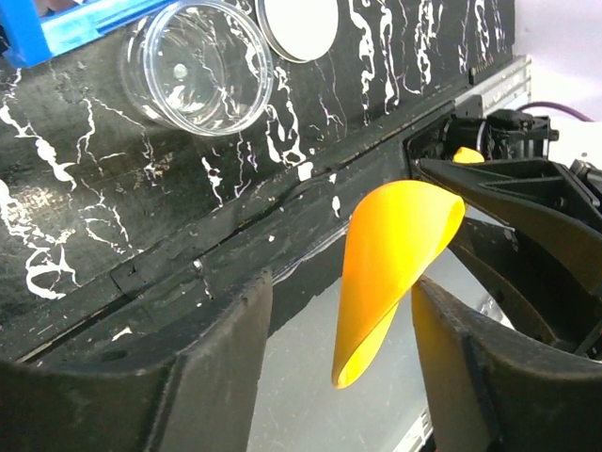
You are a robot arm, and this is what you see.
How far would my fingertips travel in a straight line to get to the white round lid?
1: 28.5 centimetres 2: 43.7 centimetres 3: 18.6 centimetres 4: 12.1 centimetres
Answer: 1
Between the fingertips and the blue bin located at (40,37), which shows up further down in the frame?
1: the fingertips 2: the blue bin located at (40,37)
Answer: 1
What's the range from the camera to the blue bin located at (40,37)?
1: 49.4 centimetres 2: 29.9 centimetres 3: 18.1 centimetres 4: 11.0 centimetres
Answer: 3
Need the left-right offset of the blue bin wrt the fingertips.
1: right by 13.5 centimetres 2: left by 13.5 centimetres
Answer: 2
